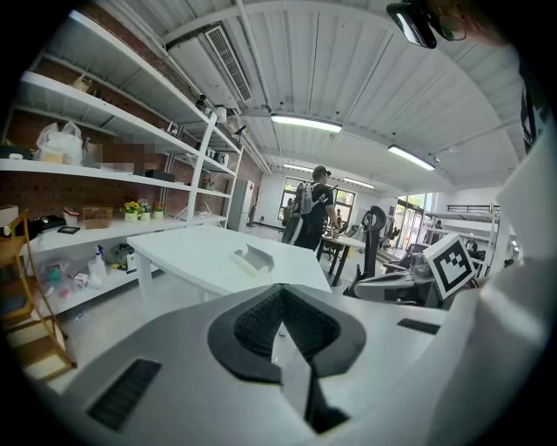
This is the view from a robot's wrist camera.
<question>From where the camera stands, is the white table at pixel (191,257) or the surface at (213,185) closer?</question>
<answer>The white table at pixel (191,257)</answer>
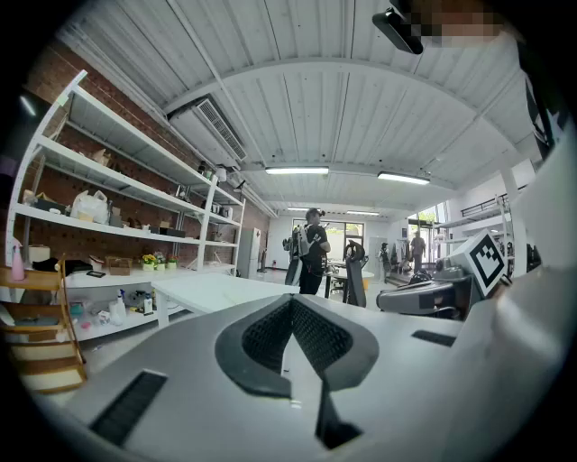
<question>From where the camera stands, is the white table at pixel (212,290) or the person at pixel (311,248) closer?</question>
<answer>The white table</answer>
